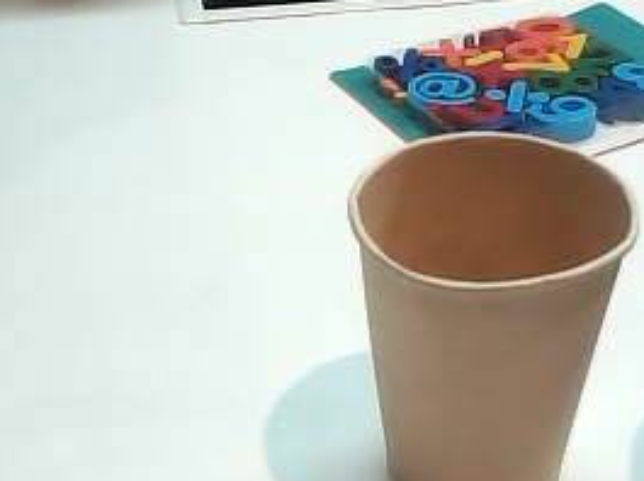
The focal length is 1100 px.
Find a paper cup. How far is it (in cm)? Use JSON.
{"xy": [494, 236], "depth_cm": 32.7}
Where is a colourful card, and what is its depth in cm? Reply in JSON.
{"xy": [586, 78], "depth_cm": 52.8}
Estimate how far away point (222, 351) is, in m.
0.375
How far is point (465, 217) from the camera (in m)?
0.324
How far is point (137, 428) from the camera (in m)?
0.344
